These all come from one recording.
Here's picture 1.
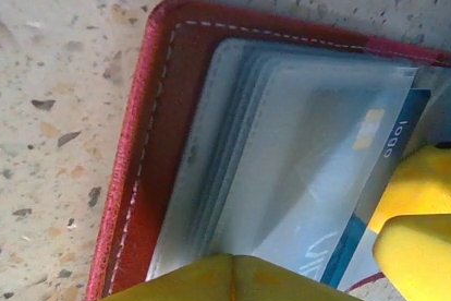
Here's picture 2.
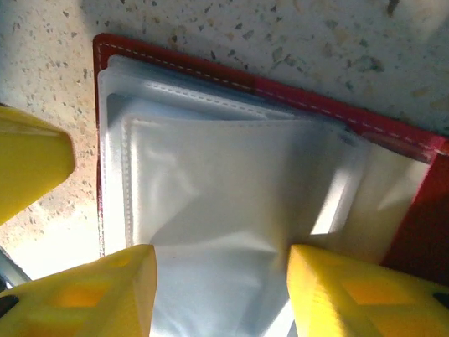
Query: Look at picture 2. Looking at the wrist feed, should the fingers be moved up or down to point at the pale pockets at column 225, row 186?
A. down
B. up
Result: B. up
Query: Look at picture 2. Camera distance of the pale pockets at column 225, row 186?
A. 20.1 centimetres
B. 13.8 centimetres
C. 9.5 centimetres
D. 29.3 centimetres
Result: C. 9.5 centimetres
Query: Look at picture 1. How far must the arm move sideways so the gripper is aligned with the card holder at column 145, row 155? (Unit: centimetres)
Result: left 1.5 centimetres
